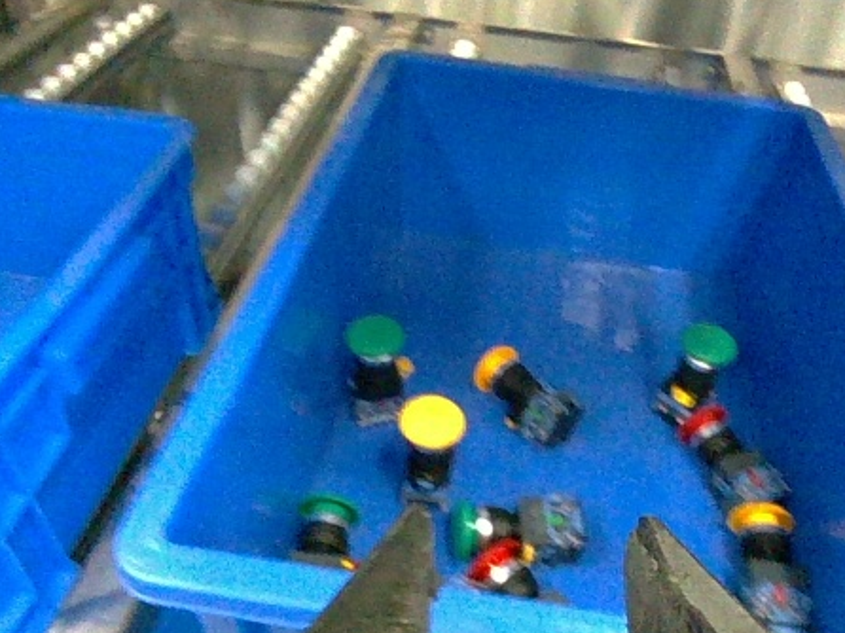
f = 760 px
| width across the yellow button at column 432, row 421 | 4.0 cm |
